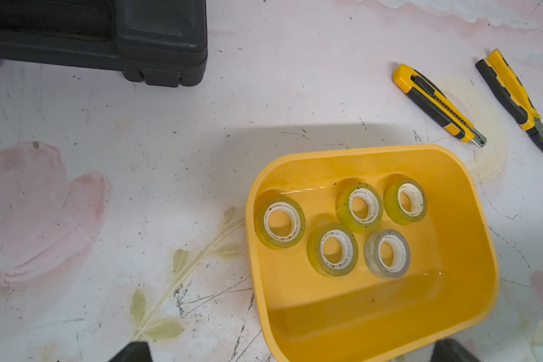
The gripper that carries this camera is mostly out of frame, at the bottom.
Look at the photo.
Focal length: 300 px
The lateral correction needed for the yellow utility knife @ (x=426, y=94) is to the right.
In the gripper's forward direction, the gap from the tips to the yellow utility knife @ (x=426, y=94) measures 33 centimetres.
